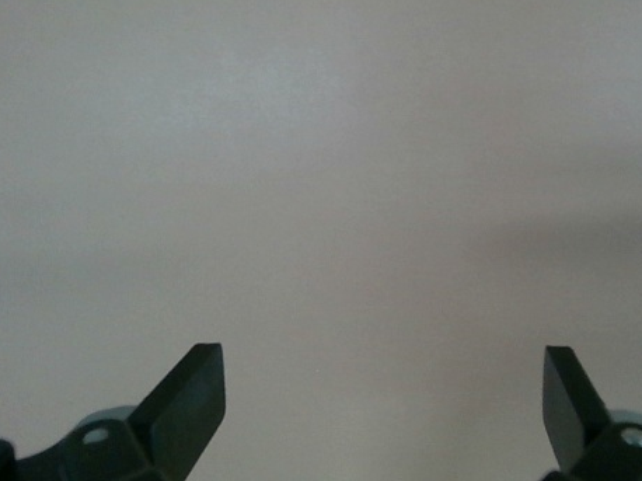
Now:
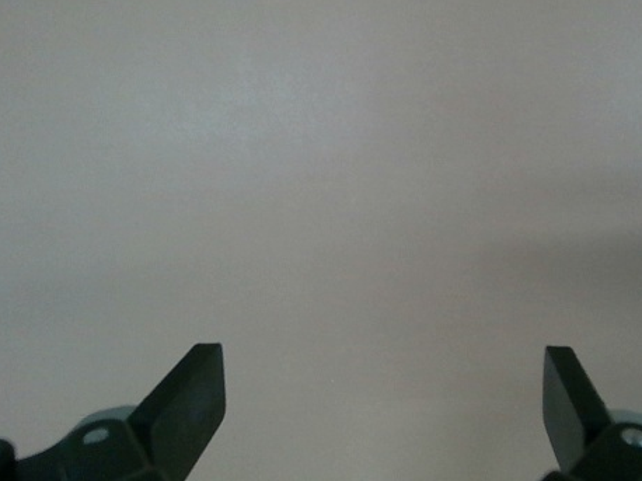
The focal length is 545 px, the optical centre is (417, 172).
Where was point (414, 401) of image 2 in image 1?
[397, 391]
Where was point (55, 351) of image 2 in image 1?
[43, 341]
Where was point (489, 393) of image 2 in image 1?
[471, 383]
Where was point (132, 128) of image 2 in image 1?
[118, 121]
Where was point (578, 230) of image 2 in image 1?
[559, 225]
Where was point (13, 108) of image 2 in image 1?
out of view
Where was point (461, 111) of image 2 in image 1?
[446, 107]
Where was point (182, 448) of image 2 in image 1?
on the gripper
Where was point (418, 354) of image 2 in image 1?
[402, 345]
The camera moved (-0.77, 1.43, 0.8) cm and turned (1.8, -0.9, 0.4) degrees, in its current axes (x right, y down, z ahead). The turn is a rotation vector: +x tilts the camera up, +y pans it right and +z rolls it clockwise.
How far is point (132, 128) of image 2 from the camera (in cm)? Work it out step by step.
In image 1: (118, 121)
Lens distortion: small
With the camera's turn undone = (118, 121) rotated by (-1.8, 0.9, -0.4) degrees = (129, 141)
Shift in y = 141 − 128 = 13 px
Pixels from centre = 141 − 172 = -31 px
Depth = (focal length × move down − pixels from centre × move ahead) ÷ shift = (545 × 1.43 − (-31) × 0.8) ÷ 13 = (779.35 − (-24.8)) ÷ 13 = 804.15 ÷ 13 = 61.9 cm
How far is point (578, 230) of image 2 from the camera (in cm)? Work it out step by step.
In image 1: (559, 225)
Lens distortion: small
With the camera's turn undone = (559, 225) rotated by (-1.8, 0.9, -0.4) degrees = (569, 242)
Shift in y = 242 − 230 = 12 px
Pixels from centre = 242 − 172 = 70 px
Depth = (focal length × move down − pixels from centre × move ahead) ÷ shift = (545 × 1.43 − 70 × 0.8) ÷ 12 = (779.35 − 56) ÷ 12 = 723.35 ÷ 12 = 60.3 cm
